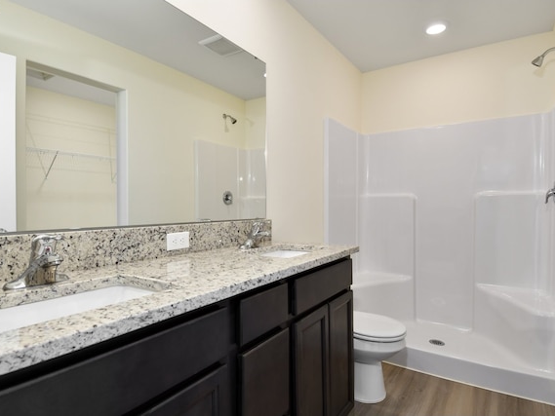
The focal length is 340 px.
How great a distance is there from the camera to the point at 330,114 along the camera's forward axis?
9.06 feet

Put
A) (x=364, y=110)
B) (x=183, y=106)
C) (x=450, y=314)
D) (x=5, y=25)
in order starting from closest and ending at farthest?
1. (x=5, y=25)
2. (x=183, y=106)
3. (x=450, y=314)
4. (x=364, y=110)

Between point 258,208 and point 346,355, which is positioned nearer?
point 346,355

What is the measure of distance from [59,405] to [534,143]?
3289mm

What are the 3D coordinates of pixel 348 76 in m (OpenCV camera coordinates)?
(0.65, -1.21, 3.12)

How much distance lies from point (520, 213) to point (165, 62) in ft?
9.09

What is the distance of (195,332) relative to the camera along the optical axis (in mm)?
811

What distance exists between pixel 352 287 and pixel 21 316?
8.12 feet

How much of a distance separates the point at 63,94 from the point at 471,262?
3038 mm

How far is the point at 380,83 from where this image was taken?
10.9ft

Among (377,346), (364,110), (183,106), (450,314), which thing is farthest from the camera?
(364,110)

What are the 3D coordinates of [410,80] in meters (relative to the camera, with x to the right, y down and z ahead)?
(1.23, -1.19, 3.18)

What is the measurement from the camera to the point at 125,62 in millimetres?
1326

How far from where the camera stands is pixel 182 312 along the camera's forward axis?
0.75 meters

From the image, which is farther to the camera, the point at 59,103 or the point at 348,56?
the point at 348,56

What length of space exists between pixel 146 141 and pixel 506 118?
279cm

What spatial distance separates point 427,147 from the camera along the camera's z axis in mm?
3087

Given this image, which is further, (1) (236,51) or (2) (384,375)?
(2) (384,375)

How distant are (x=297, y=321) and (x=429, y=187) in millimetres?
2293

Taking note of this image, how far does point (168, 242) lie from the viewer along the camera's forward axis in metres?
1.41

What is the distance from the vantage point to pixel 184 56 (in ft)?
5.22

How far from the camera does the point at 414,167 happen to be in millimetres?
3154

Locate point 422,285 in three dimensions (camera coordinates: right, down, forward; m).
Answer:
(1.29, 0.70, 3.05)
